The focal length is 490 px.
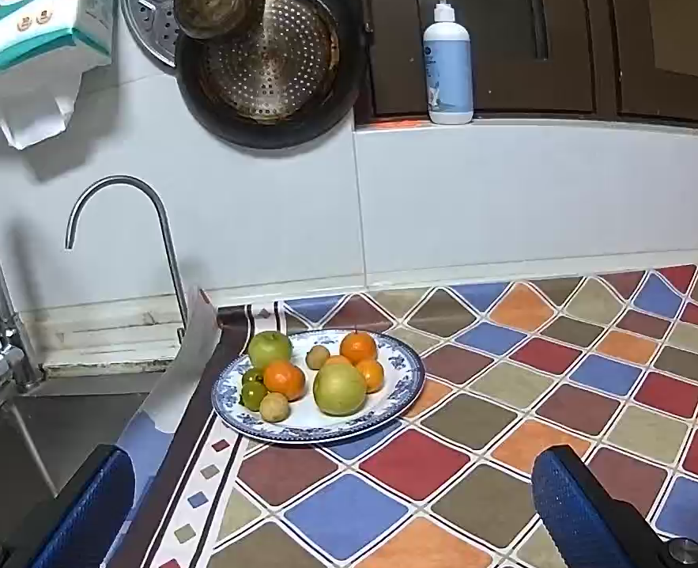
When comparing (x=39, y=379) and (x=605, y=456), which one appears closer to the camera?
(x=605, y=456)

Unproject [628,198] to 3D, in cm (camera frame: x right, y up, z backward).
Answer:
(40.4, 12.8, -61.3)

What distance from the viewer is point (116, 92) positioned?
1.786 feet

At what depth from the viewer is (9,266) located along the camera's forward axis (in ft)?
2.029

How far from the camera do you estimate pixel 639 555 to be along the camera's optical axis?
63 millimetres

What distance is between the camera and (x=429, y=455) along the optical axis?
1.262 feet

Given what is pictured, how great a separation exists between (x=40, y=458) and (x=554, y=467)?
532 millimetres

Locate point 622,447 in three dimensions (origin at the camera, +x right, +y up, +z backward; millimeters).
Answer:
(237, -137, -353)

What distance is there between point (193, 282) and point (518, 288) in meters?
0.438

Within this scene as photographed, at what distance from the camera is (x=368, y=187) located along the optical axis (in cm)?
60.3

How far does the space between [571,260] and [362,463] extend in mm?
440

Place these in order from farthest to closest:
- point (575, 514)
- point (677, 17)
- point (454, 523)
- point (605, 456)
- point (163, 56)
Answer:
1. point (677, 17)
2. point (163, 56)
3. point (605, 456)
4. point (454, 523)
5. point (575, 514)

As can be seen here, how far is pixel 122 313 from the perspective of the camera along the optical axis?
64.3cm

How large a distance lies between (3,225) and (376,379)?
592 millimetres

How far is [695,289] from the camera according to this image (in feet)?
1.971

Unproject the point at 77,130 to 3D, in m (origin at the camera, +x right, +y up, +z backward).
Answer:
(-0.363, 0.211, -0.558)

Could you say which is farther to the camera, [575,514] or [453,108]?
[453,108]

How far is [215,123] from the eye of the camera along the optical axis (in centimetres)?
54.7

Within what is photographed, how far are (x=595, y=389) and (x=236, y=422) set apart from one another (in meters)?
0.357

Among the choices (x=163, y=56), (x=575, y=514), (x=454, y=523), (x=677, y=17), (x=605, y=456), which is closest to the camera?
(x=575, y=514)

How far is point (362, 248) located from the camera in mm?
631

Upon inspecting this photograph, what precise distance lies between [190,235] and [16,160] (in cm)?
29.6

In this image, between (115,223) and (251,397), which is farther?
(115,223)
